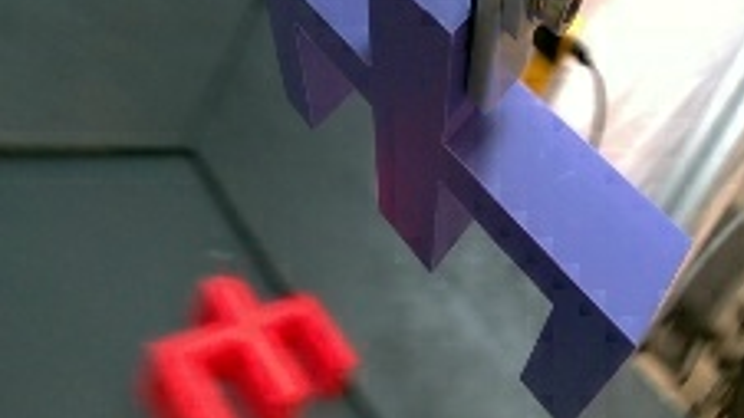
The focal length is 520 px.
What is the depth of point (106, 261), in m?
0.409
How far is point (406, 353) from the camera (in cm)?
47.3
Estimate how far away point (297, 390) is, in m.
0.398
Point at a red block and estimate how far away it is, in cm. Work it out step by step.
Pixel: (268, 360)
Opposite edges: (152, 416), (317, 306)
Size in the image = √((317 − 152)² + (416 − 306)²) = 198 px
True size ≈ 15.4 cm
Distance = focal length × true size ÷ size in the image = 520 × 15.4 ÷ 198 = 40.4 cm
